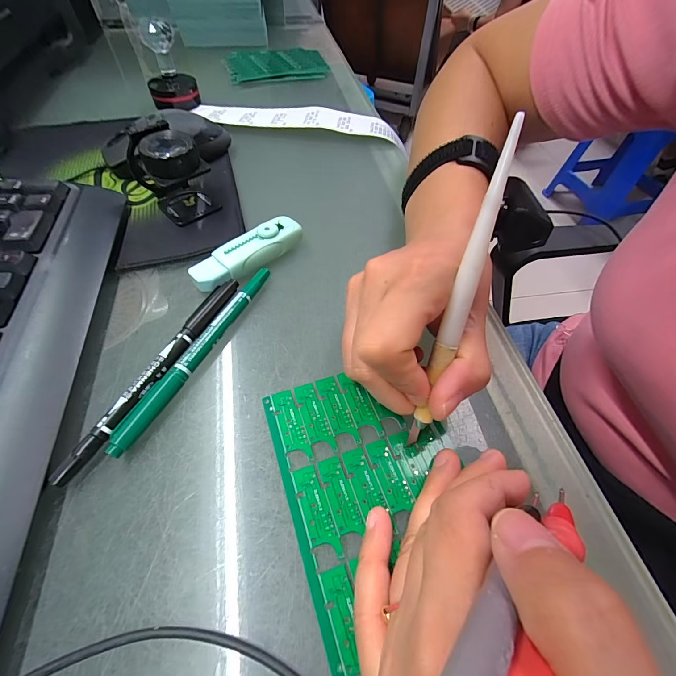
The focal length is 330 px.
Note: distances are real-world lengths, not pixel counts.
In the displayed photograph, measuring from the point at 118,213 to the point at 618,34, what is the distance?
13.84 inches

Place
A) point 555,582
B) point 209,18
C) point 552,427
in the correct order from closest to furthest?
point 555,582
point 552,427
point 209,18

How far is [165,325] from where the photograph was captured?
0.216 metres

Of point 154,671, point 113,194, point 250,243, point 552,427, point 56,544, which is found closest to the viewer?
point 154,671

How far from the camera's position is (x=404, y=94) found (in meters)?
1.663

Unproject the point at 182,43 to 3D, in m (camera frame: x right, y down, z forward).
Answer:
(-0.238, -0.450, 0.511)

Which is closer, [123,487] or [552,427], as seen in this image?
[123,487]

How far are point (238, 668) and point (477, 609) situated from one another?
102 millimetres

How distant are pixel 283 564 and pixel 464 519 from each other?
84 millimetres

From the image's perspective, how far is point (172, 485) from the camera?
161 millimetres

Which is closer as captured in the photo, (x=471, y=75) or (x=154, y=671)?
(x=154, y=671)

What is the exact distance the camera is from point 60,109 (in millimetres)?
412

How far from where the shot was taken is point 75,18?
1.548 ft

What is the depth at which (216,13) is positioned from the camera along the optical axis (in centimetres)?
49.6

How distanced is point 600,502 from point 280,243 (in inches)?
9.53

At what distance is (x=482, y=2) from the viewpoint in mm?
1536

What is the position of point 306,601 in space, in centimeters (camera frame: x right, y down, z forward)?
(-1.3, 10.7, 13.6)

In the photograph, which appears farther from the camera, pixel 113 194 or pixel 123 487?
pixel 113 194

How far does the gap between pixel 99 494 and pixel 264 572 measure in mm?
87

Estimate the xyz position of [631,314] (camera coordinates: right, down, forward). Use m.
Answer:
(0.178, -0.014, 0.202)

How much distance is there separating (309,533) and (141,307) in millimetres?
178

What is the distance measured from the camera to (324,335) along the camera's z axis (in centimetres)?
21.5

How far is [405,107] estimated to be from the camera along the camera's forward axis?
1.657 metres
